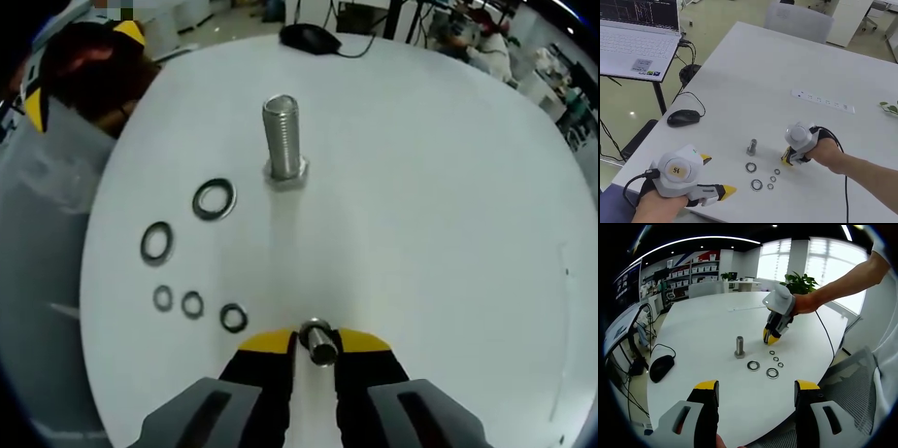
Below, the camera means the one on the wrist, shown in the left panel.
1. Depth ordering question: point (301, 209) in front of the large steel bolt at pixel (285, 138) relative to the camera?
no
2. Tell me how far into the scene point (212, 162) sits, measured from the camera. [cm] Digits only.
17.0
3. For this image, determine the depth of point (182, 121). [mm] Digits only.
197
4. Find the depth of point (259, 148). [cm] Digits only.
17.4
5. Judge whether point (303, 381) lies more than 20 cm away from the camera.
no
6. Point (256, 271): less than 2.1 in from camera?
no
